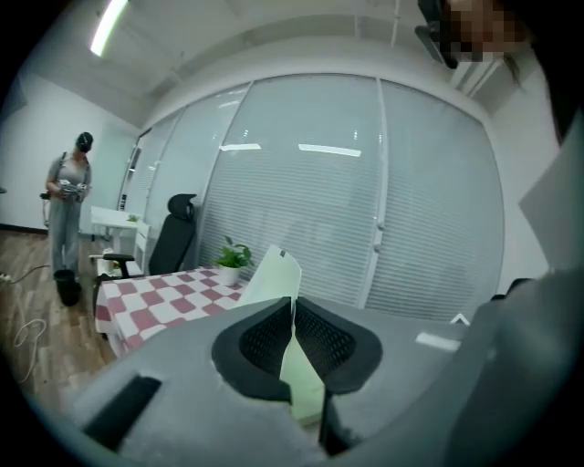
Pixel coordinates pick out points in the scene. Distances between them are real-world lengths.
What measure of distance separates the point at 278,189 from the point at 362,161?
19.35 inches

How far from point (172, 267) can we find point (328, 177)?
40.23 inches

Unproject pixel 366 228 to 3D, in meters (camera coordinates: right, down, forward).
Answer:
(0.364, -0.014, 0.635)

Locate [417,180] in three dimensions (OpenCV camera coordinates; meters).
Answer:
(0.685, -0.281, 0.579)

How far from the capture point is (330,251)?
0.67 m

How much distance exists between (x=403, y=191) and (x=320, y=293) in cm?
68.6

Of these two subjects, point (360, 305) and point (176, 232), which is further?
point (176, 232)

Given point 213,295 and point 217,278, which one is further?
point 217,278

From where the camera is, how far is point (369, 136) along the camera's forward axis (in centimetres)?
66.1

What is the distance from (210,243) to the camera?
84.4 centimetres

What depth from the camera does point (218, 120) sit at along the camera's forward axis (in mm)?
944

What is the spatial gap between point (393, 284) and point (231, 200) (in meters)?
1.03

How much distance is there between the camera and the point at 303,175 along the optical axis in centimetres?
72.8

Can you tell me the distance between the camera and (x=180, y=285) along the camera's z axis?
0.44 meters

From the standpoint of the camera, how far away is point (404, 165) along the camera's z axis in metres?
0.60

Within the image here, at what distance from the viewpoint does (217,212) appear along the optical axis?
2.769 ft

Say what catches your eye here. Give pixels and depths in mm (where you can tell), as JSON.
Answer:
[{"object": "person", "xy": [68, 214]}, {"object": "potted plant", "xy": [232, 257], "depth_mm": 610}]
